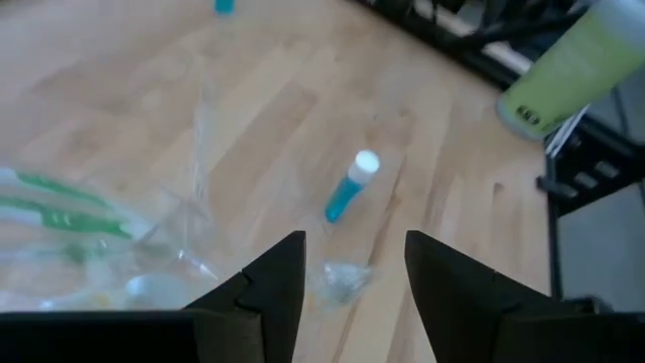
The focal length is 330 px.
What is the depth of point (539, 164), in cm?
54.6
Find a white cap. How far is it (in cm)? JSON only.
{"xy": [366, 165], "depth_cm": 29.0}
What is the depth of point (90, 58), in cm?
35.9
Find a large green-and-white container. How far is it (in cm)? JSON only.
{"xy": [597, 53], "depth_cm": 44.8}
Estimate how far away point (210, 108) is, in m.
0.379
